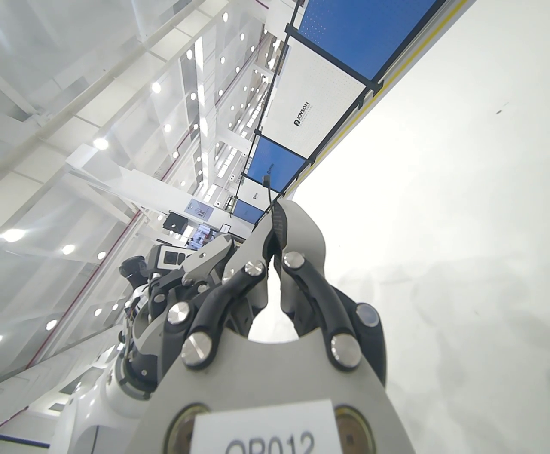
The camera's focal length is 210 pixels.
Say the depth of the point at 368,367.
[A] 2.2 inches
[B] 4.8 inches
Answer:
[A] 2.2 inches
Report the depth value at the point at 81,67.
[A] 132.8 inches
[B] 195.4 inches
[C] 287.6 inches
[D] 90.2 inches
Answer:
[A] 132.8 inches
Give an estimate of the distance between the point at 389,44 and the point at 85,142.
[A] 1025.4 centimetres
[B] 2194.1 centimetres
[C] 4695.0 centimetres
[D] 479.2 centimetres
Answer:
[D] 479.2 centimetres
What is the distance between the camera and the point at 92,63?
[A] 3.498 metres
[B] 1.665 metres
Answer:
[A] 3.498 metres
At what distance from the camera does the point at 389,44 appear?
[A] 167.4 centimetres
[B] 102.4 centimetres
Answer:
[A] 167.4 centimetres
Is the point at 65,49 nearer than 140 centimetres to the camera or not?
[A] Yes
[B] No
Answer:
[B] No
